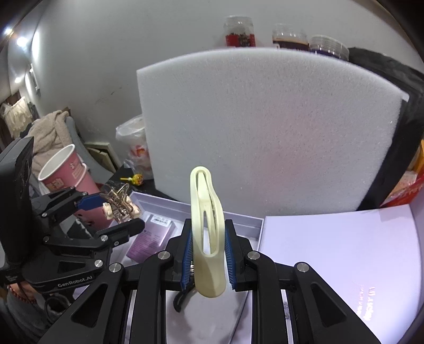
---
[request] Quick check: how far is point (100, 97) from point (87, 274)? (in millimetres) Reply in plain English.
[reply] Point (87, 274) lies at a distance from point (100, 97) of about 765 mm.
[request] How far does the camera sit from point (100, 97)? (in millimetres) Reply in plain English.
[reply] Point (100, 97) sits 549 mm from the camera.
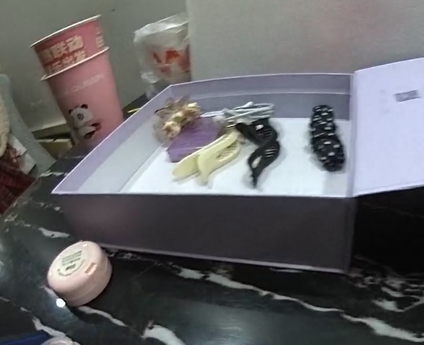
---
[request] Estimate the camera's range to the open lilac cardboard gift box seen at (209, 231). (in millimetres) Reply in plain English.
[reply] Along the camera's viewing axis, the open lilac cardboard gift box seen at (209, 231) is 199 mm out.
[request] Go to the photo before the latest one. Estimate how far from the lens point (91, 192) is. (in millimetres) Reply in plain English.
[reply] Point (91, 192) is at a depth of 221 mm.
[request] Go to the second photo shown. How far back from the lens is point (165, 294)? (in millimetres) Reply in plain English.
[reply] In camera coordinates, point (165, 294) has a depth of 200 mm.
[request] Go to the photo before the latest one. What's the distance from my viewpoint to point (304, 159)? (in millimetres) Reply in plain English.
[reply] Point (304, 159) has a depth from the camera of 141 mm.
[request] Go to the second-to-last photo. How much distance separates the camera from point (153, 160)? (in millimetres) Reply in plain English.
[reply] The distance from the camera to point (153, 160) is 289 mm.
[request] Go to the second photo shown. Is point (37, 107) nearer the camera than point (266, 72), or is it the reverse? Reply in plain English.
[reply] Comparing how far point (37, 107) and point (266, 72) are from the camera, the nearer is point (266, 72).
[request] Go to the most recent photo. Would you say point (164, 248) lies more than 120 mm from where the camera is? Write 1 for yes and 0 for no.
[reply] 1
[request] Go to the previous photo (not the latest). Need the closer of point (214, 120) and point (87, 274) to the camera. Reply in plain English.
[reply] Of point (214, 120) and point (87, 274), the lower depth value goes to point (87, 274).
